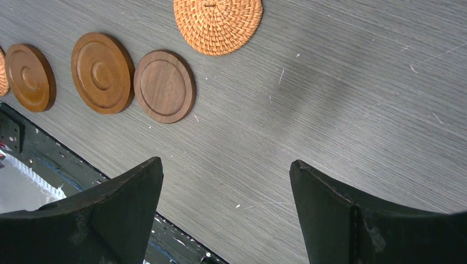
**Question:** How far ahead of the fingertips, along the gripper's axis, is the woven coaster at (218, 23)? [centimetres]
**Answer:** 16.5 centimetres.

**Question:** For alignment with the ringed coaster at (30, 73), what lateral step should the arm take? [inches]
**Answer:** 12.8 inches to the left.

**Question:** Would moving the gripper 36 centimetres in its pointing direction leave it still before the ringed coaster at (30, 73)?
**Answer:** No.

